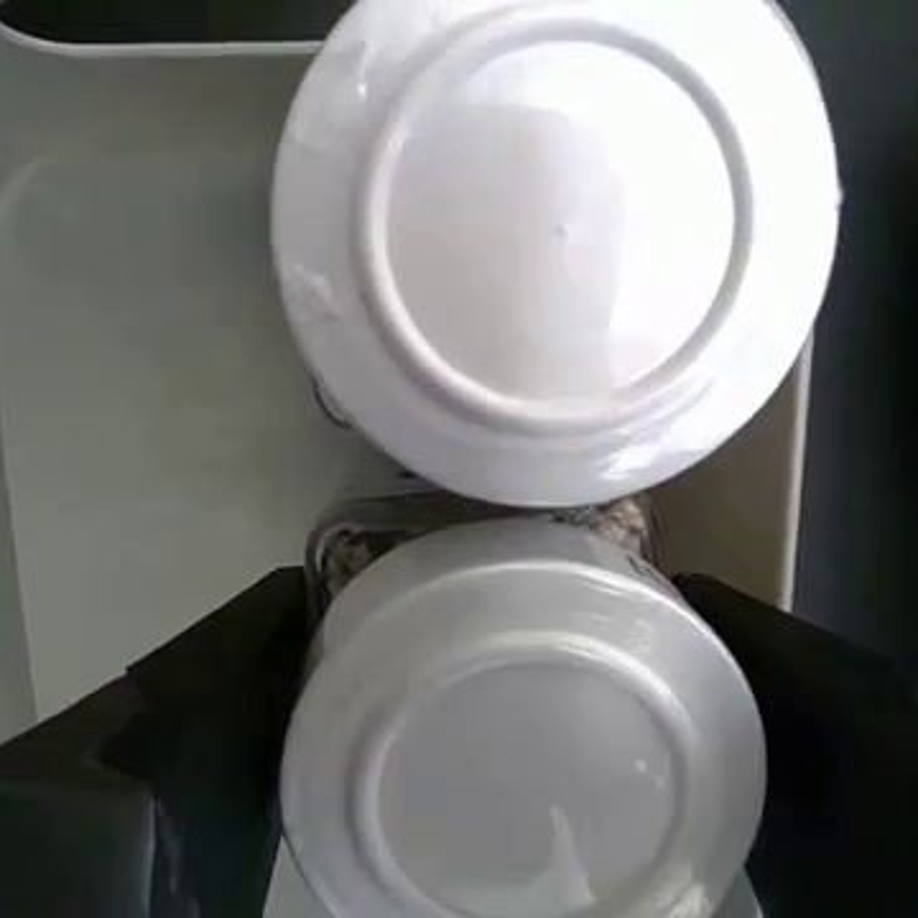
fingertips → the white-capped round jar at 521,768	33 mm
